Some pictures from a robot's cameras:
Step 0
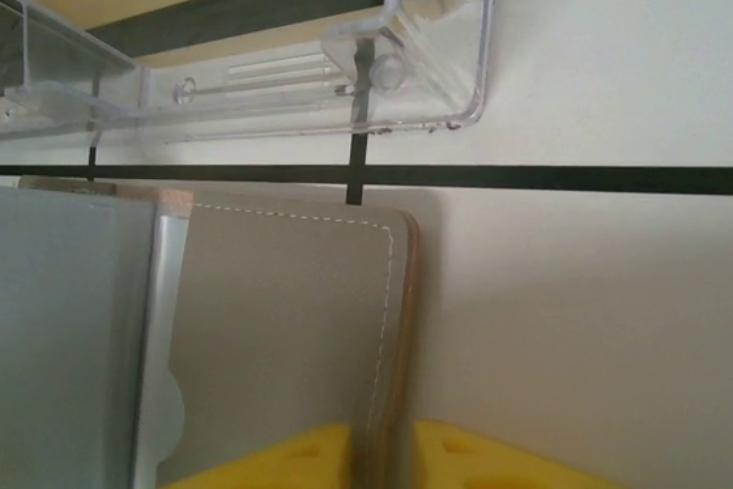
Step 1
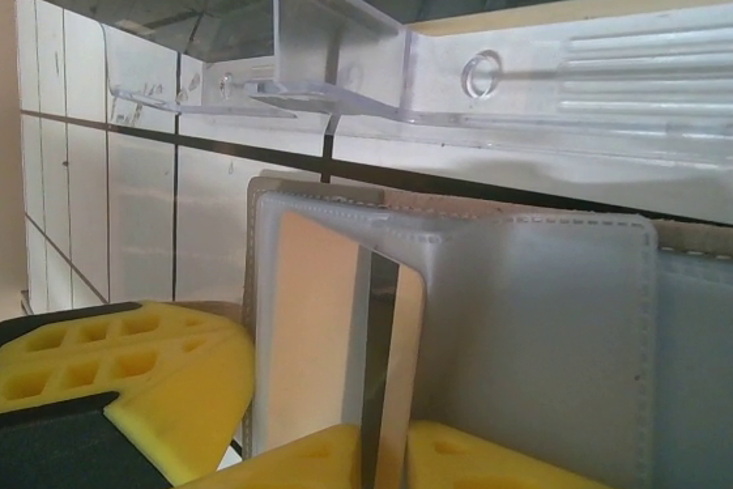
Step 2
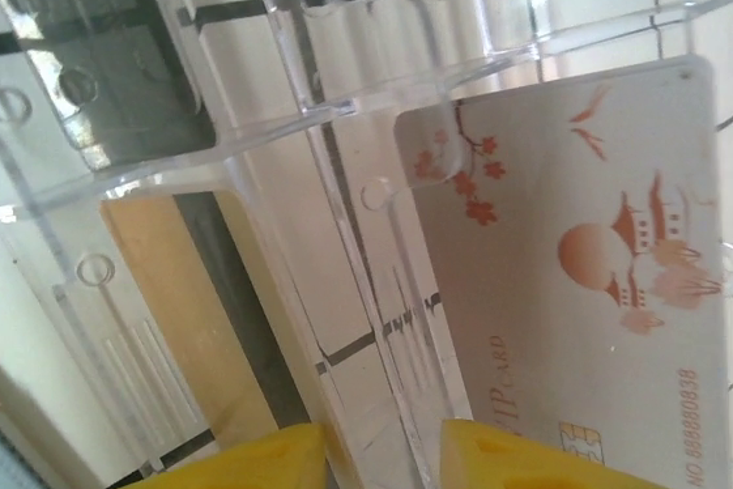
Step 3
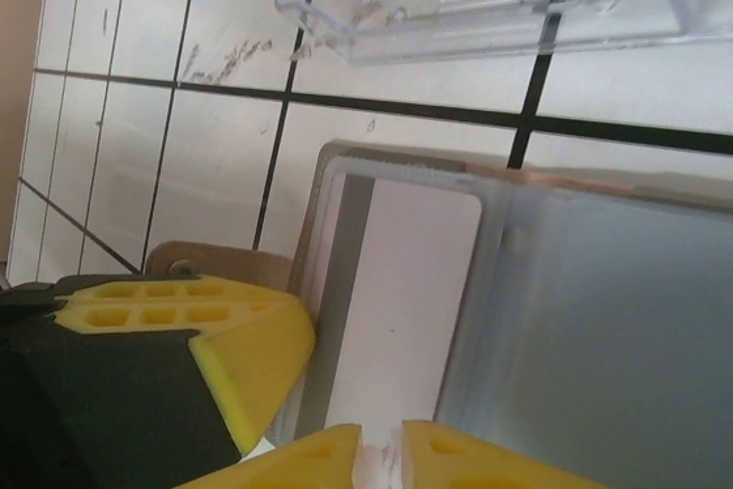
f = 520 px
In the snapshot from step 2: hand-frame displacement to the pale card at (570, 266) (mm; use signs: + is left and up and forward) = [-33, 30, 13]
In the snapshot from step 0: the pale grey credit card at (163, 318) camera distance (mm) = 127
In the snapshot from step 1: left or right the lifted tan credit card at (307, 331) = left
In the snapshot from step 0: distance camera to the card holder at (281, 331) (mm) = 102
